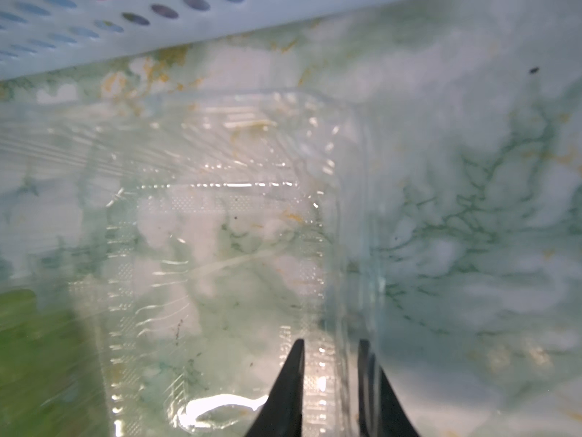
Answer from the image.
Q: i need the depth for the point at x=70, y=240
In cm, please. Just the number.
A: 17.5
Q: Pick the farther one: the point at x=519, y=279 or the point at x=67, y=260.
A: point at x=67, y=260
Q: The point at x=263, y=134 vs the point at x=390, y=127: is the first one farther from the camera? Return a boolean.
A: true
Q: From where this photo was taken, how far away is the point at x=340, y=58 (cm)? Just the number.
A: 9.5
Q: Range to the point at x=501, y=191 (cm)? Just the number.
A: 7.6
